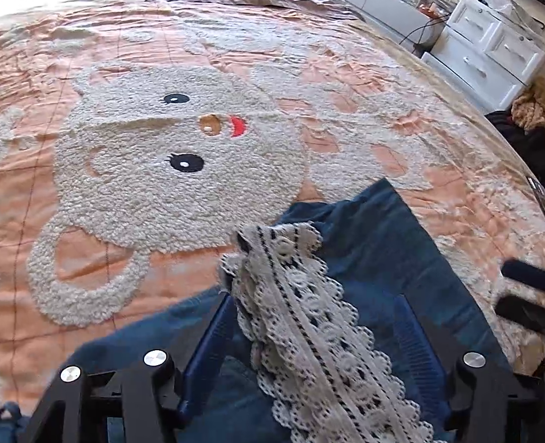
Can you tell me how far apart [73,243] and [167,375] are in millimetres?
169

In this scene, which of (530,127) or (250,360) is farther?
(530,127)

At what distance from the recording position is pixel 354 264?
8.67 inches

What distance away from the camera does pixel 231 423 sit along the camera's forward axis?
0.132 metres

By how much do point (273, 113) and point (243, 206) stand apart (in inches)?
5.97

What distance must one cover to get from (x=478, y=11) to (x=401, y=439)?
5.509 feet

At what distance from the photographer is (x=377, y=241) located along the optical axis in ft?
0.763

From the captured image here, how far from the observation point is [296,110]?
1.197 feet

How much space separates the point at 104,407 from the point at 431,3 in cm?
215.6

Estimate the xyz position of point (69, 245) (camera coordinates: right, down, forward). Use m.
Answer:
(-0.151, 0.017, 0.190)

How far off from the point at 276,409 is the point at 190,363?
0.090 m

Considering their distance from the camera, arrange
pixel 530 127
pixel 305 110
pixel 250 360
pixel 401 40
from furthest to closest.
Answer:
pixel 401 40, pixel 530 127, pixel 305 110, pixel 250 360

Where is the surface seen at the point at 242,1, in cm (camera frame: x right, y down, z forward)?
(-10.0, -58.4, 66.9)

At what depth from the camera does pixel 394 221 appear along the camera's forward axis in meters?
0.245

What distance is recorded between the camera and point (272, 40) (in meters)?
0.521

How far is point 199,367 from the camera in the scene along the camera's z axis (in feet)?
0.264

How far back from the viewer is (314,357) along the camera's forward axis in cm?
15.3

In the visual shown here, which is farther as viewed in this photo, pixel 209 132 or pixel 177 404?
pixel 209 132

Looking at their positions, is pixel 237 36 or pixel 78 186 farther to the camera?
pixel 237 36

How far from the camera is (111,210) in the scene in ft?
0.712

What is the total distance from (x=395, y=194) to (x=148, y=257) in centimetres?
21.5

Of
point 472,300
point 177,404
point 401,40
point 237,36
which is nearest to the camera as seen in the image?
point 177,404

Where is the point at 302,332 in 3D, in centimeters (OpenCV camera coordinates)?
(1.5, 6.1, 16.1)
